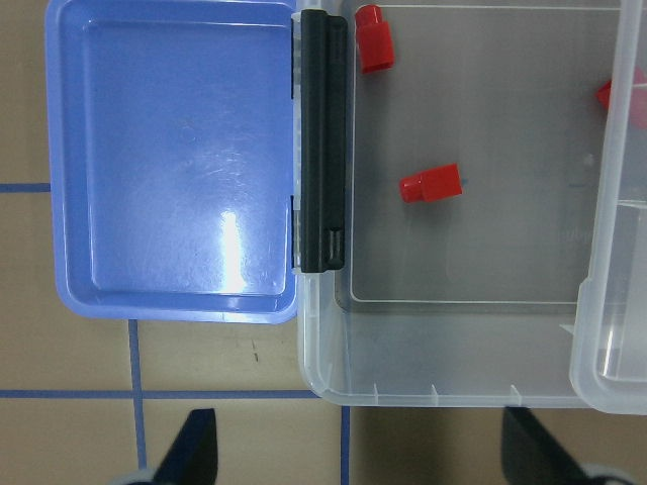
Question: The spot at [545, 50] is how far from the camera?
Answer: 47.5 centimetres

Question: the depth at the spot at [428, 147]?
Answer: 49.1 centimetres

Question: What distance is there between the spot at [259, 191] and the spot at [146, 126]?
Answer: 13.7 centimetres

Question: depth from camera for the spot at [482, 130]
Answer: 48.7 centimetres

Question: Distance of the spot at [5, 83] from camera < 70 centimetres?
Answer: yes

